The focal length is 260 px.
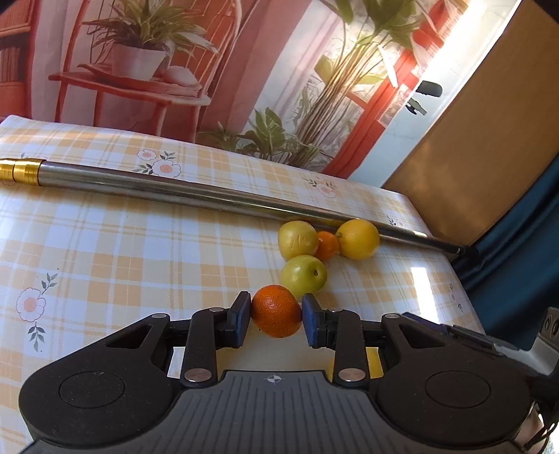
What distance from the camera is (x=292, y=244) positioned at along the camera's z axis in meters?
0.273

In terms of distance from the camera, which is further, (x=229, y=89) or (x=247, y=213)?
(x=229, y=89)

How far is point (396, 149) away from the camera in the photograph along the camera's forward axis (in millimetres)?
1083

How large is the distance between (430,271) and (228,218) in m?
0.393

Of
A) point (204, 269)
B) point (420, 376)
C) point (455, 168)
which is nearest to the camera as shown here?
point (420, 376)

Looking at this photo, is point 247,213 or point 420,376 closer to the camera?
point 420,376

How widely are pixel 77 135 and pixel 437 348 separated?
43.2cm

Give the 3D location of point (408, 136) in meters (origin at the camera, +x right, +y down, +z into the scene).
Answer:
(0.597, -0.444, 0.998)

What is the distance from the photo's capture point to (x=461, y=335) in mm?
202

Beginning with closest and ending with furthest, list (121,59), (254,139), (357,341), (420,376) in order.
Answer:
(420,376) < (357,341) < (121,59) < (254,139)

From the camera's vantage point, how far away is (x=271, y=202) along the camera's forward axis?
0.312m

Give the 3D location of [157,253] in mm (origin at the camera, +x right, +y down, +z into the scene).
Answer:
(-113, 16, 233)

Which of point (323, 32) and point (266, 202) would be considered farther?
point (323, 32)

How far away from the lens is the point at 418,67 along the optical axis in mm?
536

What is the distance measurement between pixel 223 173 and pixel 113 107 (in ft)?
1.495

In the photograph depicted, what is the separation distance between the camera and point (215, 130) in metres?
0.658

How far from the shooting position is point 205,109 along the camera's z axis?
0.602 m

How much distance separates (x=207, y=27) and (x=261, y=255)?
1.715 ft

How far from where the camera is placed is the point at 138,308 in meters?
0.192

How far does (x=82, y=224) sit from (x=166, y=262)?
0.098 metres

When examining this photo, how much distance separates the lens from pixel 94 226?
0.214m

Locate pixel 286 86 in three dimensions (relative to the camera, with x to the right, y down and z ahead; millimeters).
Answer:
(30, -377, 583)

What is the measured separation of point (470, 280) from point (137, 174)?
830 mm
